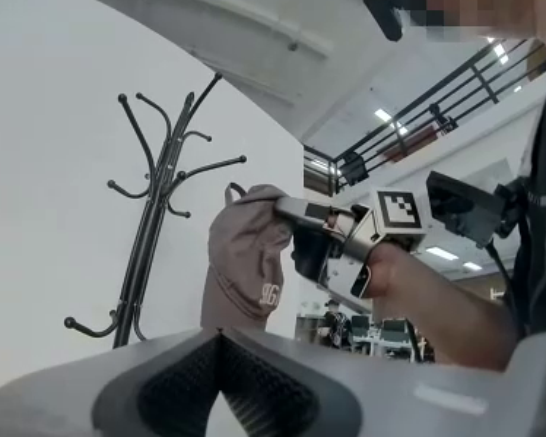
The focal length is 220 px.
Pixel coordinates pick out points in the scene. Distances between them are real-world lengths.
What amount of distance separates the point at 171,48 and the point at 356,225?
148.5 cm

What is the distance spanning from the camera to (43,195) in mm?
533

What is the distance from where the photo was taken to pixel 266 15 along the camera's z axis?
11.611ft

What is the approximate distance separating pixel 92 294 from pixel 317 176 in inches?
144.04

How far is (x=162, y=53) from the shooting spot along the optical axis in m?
1.01

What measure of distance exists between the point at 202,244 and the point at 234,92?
0.92 meters

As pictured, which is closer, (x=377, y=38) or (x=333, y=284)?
(x=333, y=284)

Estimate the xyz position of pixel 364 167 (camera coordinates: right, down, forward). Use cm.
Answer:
(153.8, -82.9, 367.8)

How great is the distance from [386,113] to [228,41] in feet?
14.03

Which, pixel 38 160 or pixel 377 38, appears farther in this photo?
pixel 377 38

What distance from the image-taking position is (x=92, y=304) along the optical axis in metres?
0.56

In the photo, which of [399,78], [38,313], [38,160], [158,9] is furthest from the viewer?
[399,78]

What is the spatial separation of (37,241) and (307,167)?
12.100 feet

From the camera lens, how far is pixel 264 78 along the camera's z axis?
192.43 inches

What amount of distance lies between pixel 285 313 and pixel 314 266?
70.4 centimetres

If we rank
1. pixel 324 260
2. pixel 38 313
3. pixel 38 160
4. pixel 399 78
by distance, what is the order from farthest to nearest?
pixel 399 78, pixel 38 160, pixel 38 313, pixel 324 260

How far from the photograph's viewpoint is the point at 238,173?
100.0cm

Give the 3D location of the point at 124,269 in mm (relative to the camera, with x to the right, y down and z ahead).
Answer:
(-509, 189, 646)

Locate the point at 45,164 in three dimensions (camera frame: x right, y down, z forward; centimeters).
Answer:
(-87.5, -21.8, 55.8)

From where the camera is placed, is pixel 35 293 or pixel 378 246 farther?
pixel 35 293

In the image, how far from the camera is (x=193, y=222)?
819mm

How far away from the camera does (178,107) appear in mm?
946

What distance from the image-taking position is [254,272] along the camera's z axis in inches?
11.54
